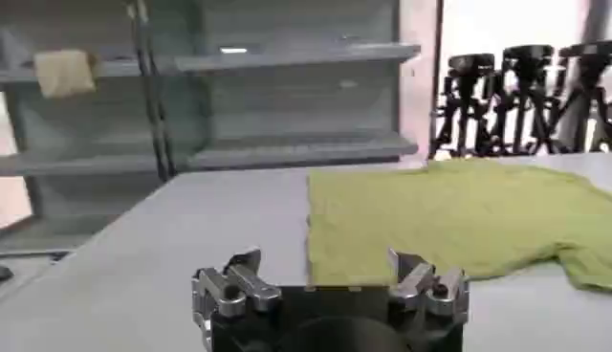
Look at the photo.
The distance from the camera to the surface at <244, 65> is 1.14 m.
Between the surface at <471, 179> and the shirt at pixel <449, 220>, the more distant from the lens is the surface at <471, 179>.
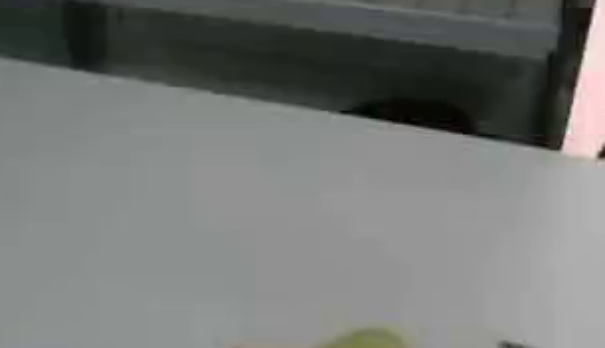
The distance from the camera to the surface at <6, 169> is 0.35 m.
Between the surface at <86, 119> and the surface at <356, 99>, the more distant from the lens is the surface at <356, 99>.
